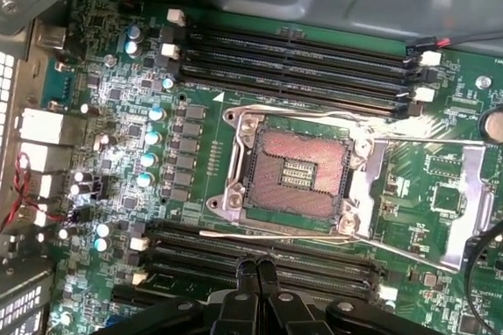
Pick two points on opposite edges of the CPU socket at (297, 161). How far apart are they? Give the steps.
Actual size ~ 7.5 cm
Opposite edges: (286, 233), (305, 112)
Size in pixels = sqrt((305 - 286)**2 + (233 - 112)**2) = 122 px
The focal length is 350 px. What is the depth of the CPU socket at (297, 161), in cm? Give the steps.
Depth = focal length * actual size / size in pixels = 350 * 7.5 / 122 = 21.5 cm
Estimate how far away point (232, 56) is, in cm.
21.2
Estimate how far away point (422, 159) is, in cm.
20.7
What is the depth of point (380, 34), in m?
0.20
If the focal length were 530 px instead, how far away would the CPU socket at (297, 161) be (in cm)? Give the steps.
Depth = focal length * actual size / size in pixels = 530 * 7.5 / 122 = 32.6 cm
